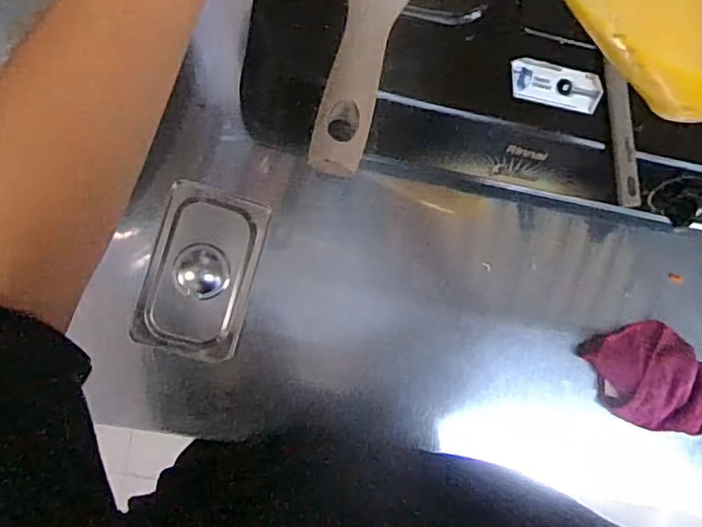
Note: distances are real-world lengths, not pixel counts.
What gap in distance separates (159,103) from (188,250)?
357 mm

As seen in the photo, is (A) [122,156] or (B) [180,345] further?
(B) [180,345]

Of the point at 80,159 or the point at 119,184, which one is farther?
the point at 119,184

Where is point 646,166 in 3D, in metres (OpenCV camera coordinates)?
(0.312, -0.102, 0.644)

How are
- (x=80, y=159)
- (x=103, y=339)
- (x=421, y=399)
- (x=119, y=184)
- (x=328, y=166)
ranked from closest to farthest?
(x=80, y=159) < (x=119, y=184) < (x=328, y=166) < (x=103, y=339) < (x=421, y=399)

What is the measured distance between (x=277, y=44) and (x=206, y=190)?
164 millimetres

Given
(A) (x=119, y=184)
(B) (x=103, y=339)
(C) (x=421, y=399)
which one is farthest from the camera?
(C) (x=421, y=399)

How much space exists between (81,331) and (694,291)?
67.6cm

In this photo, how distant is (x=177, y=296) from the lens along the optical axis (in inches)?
23.64

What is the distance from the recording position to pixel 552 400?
2.147 ft

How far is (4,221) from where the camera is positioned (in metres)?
0.23

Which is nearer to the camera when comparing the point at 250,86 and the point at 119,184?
the point at 119,184

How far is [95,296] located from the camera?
1.833 ft

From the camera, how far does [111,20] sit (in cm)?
22.2

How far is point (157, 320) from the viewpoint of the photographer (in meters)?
0.59

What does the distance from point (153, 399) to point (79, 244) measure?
1.162ft

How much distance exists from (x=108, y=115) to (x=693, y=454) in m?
0.74

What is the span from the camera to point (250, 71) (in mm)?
586

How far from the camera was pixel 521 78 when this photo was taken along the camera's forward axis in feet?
1.88

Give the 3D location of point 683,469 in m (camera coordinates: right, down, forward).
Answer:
(0.386, 0.240, 0.710)

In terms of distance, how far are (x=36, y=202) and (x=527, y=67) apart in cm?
47.8

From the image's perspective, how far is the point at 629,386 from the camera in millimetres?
660

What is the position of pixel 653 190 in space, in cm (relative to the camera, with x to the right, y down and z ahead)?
(31.9, -7.7, 64.3)
